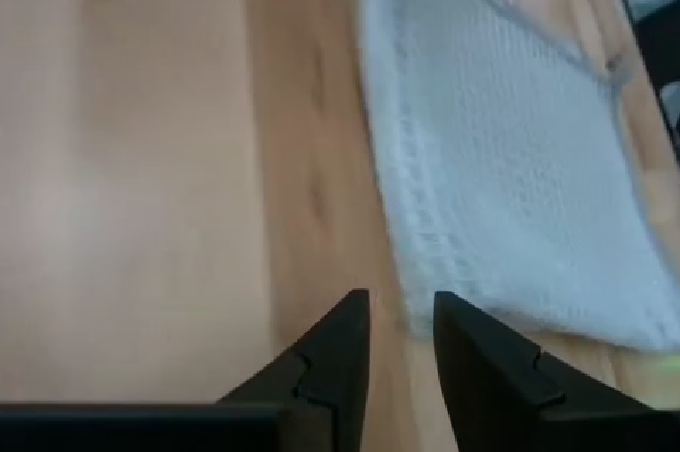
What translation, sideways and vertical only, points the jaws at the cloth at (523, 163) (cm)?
right by 5.8cm, up by 1.9cm
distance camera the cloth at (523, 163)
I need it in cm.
about 20.1cm
